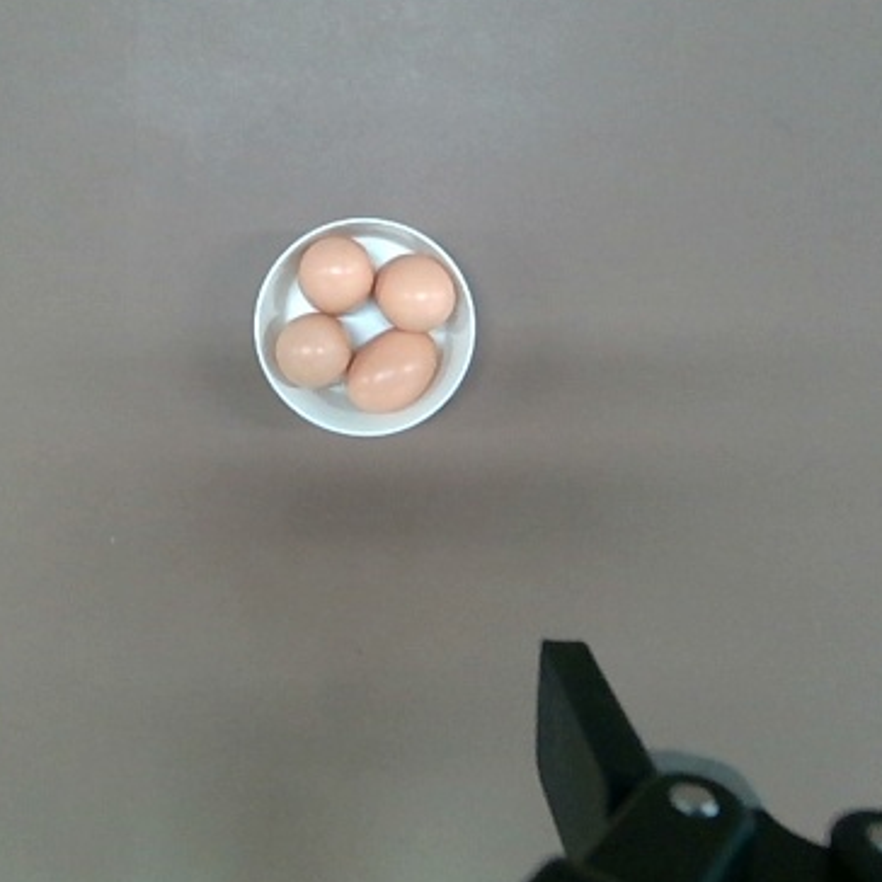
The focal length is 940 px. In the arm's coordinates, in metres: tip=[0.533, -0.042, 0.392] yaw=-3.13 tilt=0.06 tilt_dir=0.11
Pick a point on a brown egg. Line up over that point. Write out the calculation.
Brown egg: pixel (393, 367)
Spot straight below the gripper: (347, 347)
Gap right in the image ≈ 0.025 m
Gap up in the image ≈ -0.009 m
Image right, in the arm's axes = (cos(yaw), sin(yaw)) = (cos(-3.13), sin(-3.13)) = (-1.000, -0.012)
Image up, in the arm's axes = (-sin(yaw), cos(yaw)) = (0.012, -1.000)
Move = gap right × image right + gap up × image up = 0.025 × (-1.000, -0.012) + (-0.009) × (0.012, -1.000) = (-0.025, 0.009) m
Goal = tip + move = (0.533, -0.042) + (-0.025, 0.009) = (0.508, -0.033) m
Length of the move = √((-0.025)² + 0.009²) = 0.027 m
Lined up already (within 0.02 m)? 0.027 ≥ 0.02, so no
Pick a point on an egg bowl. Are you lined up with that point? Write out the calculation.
Egg bowl: pixel (384, 238)
Spot straight below the gripper: (347, 347)
Gap right in the image ≈ 0.020 m
Gap up in the image ≈ 0.058 m
Image right, in the arm's axes = (cos(yaw), sin(yaw)) = (cos(-3.13), sin(-3.13)) = (-1.000, -0.012)
Image up, in the arm's axes = (-sin(yaw), cos(yaw)) = (0.012, -1.000)
Move = gap right × image right + gap up × image up = 0.020 × (-1.000, -0.012) + 0.058 × (0.012, -1.000) = (-0.019, -0.058) m
Goal = tip + move = (0.533, -0.042) + (-0.019, -0.058) = (0.514, -0.100) m
Length of the move = √((-0.019)² + (-0.058)²) = 0.061 m
Lined up (within 0.02 m)? 0.061 ≥ 0.02, so no
